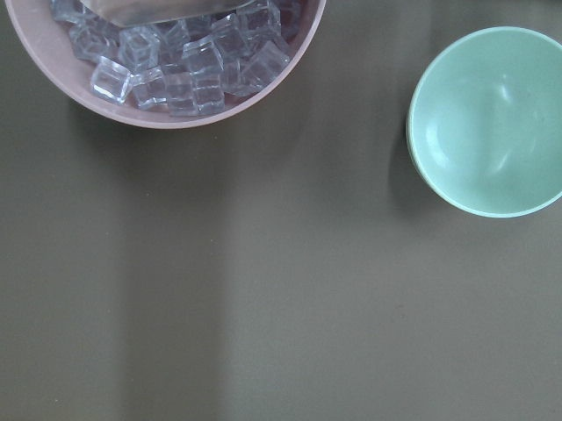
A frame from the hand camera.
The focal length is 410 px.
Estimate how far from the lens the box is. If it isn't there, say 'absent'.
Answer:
absent
Depth estimate for the green bowl, please. If it isn't there, say 'absent'.
Answer:
0.342 m
Less than 0.8 m between the lens and the point at (331, 93)? Reply YES or NO.
Answer:
YES
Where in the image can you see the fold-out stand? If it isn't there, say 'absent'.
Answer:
absent
In this picture, how far from the camera is the point at (29, 324)?
Answer:
0.357 m
